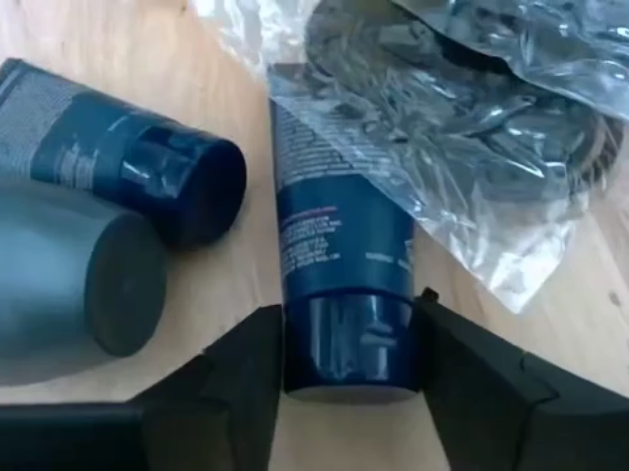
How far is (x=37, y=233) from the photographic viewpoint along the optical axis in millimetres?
86

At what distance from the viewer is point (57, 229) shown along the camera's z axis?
0.287 feet

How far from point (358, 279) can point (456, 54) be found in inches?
2.62

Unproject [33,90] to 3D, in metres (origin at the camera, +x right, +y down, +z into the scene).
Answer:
(-0.076, -0.039, 0.112)

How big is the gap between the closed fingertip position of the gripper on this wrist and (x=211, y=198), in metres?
0.046

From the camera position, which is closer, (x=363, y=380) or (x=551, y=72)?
(x=363, y=380)

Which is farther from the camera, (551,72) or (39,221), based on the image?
(551,72)

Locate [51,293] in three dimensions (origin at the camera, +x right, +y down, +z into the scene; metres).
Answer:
(-0.053, 0.012, 0.084)

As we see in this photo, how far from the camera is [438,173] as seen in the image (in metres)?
0.106

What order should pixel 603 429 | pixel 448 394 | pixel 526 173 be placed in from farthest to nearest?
pixel 526 173, pixel 448 394, pixel 603 429

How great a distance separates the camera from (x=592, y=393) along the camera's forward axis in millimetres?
62

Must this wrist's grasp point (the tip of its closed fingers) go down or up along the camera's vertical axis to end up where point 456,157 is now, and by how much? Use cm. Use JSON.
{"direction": "up", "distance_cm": 4.0}

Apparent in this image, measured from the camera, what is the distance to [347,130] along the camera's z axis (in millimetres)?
105

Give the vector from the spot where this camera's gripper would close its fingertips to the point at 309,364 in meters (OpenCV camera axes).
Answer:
(-0.009, 0.007, -0.020)

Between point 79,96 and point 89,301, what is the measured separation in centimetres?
5.9

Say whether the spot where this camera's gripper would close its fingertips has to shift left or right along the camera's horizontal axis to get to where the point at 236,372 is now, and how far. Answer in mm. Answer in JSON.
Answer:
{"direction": "left", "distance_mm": 20}

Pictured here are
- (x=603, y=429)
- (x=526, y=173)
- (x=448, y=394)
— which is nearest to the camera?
(x=603, y=429)

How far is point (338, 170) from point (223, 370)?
5.4 centimetres

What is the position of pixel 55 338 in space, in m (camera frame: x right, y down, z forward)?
(-0.054, 0.022, 0.087)

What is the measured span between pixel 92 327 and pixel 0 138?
6.0 centimetres

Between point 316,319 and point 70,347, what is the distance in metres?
0.053

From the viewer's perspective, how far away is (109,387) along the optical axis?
10.8 centimetres

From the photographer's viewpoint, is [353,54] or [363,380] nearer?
[363,380]

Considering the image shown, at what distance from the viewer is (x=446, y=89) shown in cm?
11.1

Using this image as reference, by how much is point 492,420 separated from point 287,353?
4.3 cm

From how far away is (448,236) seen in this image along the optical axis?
0.346 feet

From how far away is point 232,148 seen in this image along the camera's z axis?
11.3 cm
